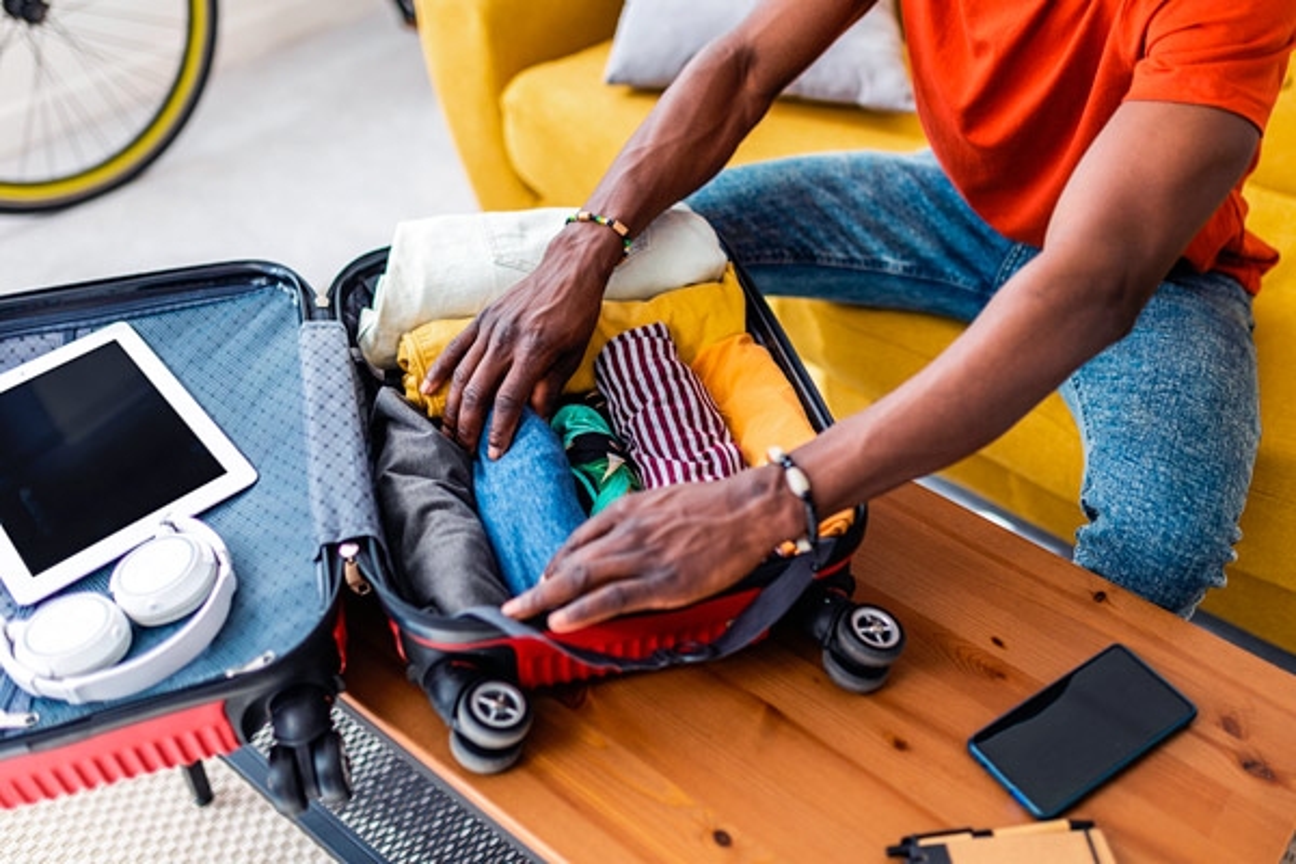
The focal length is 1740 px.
Between the striped folded clothing near <664, 411> and the sofa cushion near <625, 111>, the nearer to the camera turns out to be the striped folded clothing.
Between the surface at <474, 260> and the suitcase near <657, 640>, the nearer to the camera turns out to be the suitcase near <657, 640>.
Between the surface at <588, 452> and the headphone ear cup near <72, 636>, the nearer to the camera turns out to be the headphone ear cup near <72, 636>.
The blue rolled clothing near <525, 502> sits 1.24 meters from the camera.
The distance from the camera to the surface at <1234, 122> is 1.19 meters.
In this image, the depth of the surface at <774, 491> is roughly 1.17 meters.
